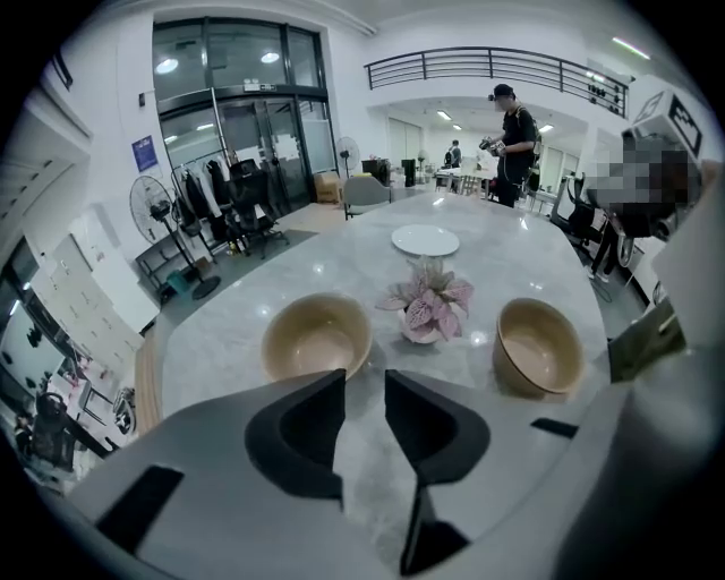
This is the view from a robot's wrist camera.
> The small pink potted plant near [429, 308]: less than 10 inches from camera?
Yep
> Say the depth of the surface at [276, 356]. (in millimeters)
About 163 millimeters
